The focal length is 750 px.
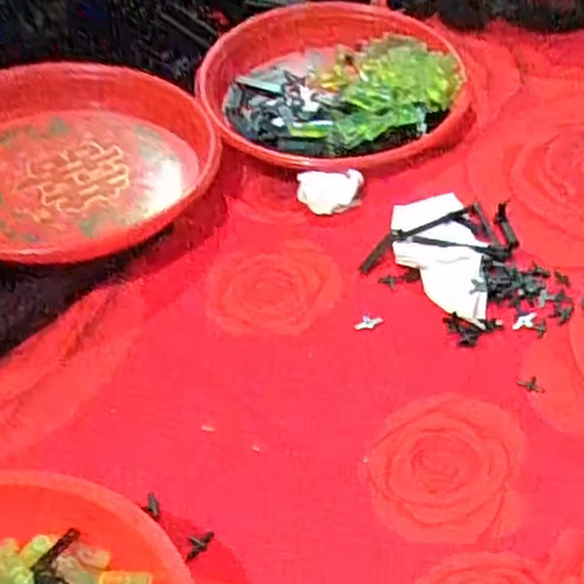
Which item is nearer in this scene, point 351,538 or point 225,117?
point 351,538

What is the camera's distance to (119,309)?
0.614 meters

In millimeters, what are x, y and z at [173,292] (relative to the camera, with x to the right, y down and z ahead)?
(-91, 2, 624)

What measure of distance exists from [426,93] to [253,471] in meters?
0.444

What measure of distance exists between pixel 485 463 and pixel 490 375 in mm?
74

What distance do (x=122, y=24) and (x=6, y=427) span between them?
0.545 m

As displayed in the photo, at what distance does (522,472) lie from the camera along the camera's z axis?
442 mm

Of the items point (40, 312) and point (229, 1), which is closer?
point (40, 312)

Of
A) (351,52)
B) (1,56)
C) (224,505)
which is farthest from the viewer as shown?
(1,56)

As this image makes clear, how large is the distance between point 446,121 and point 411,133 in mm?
36

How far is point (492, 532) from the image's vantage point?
0.413 metres

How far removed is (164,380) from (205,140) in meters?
0.266

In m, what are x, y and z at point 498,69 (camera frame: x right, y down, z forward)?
(0.228, -0.243, 0.835)

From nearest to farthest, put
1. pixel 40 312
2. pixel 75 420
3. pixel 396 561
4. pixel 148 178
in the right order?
pixel 396 561 → pixel 75 420 → pixel 40 312 → pixel 148 178

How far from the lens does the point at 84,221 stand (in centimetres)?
66.3

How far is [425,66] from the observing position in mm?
780

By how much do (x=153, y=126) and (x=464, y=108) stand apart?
29.3 cm

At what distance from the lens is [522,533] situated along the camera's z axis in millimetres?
407

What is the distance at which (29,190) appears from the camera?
0.690m

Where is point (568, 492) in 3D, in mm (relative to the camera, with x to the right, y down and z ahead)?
(166, 120, 425)

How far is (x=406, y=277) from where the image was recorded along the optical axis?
1.943 feet

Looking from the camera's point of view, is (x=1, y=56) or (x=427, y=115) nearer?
(x=427, y=115)

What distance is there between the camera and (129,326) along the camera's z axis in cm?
59.8
